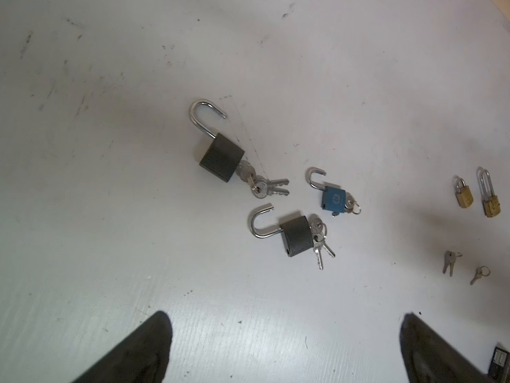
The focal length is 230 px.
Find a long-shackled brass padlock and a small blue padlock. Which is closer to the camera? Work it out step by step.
Long-shackled brass padlock: pixel (490, 199), depth ~ 38.0 cm
Small blue padlock: pixel (338, 202), depth ~ 25.3 cm
Compare the depths: 25.3 < 38.0
Answer: small blue padlock
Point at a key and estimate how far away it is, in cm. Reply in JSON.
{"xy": [451, 257], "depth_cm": 34.1}
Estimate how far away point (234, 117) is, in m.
0.221
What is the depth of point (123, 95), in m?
0.185
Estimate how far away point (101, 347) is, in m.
0.173
